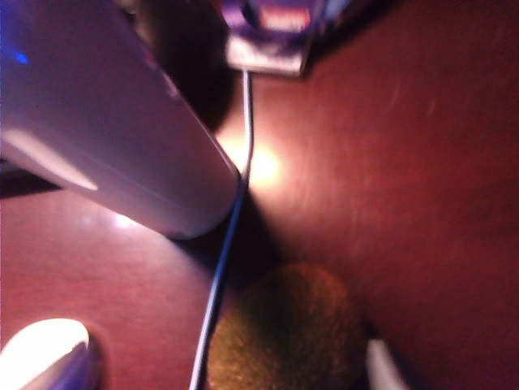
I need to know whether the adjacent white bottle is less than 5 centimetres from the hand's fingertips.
no
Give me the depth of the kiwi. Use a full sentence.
The depth of the kiwi is 14.3 centimetres.
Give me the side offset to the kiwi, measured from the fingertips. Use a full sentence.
Centering the tool tip on the kiwi calls for a sideways translation of 1.6 centimetres to the right.
